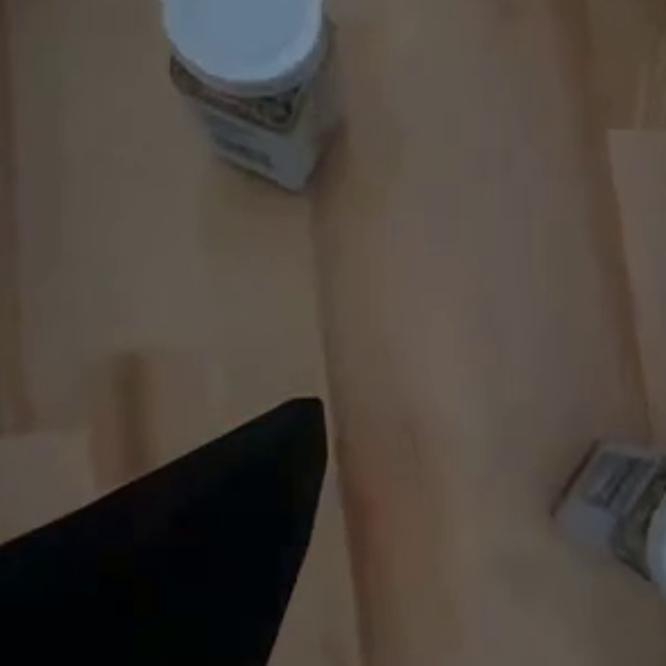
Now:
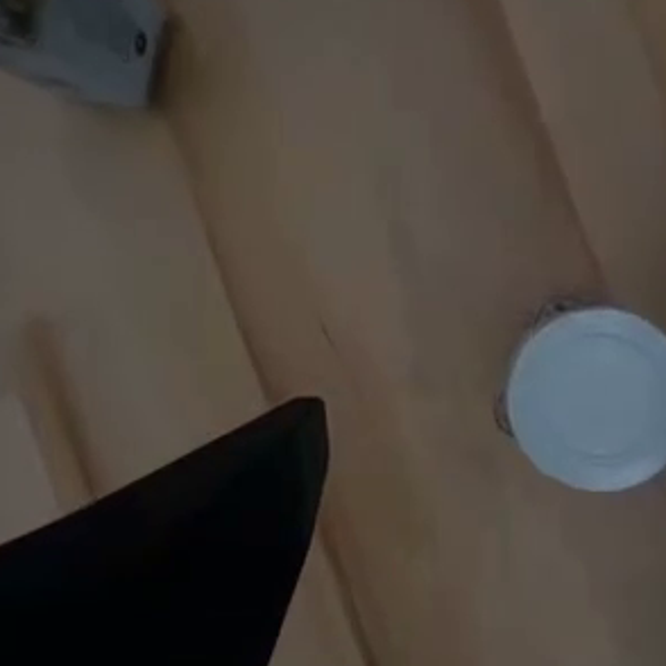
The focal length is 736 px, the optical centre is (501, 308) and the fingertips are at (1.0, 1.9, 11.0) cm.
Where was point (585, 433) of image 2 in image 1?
out of view
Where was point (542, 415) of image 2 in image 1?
out of view
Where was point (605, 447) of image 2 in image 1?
out of view
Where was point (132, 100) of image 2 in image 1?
[294, 183]
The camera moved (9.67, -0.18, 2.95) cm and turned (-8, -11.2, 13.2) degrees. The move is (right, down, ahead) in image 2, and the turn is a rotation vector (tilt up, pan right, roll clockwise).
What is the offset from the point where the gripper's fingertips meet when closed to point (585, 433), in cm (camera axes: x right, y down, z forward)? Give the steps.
Match in image 1: out of view, so can't triangulate
Depth by eye ≈ 17.4 cm
Right of the camera = (x - centre x) × depth / focal length = (585 - 501) × 17.4 / 736 = 2.0 cm
Down from the camera = (y - centre y) × depth / focal length = (433 - 308) × 17.4 / 736 = 3.0 cm
Offset = (right, down, depth) - fingertips = (2.0, 3.0, 17.4) - (1.0, 1.9, 11.0) = (1.0, 1.1, 6.4) cm
Between the fingers? no
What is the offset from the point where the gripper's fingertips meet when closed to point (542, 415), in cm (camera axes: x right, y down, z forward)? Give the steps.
Match in image 1: out of view, so can't triangulate
Depth by eye ≈ 17.5 cm
Right of the camera = (x - centre x) × depth / focal length = (542 - 501) × 17.5 / 736 = 1.0 cm
Down from the camera = (y - centre y) × depth / focal length = (415 - 308) × 17.5 / 736 = 2.5 cm
Offset = (right, down, depth) - fingertips = (1.0, 2.5, 17.5) - (1.0, 1.9, 11.0) = (0.0, 0.6, 6.5) cm
Between the fingers? no
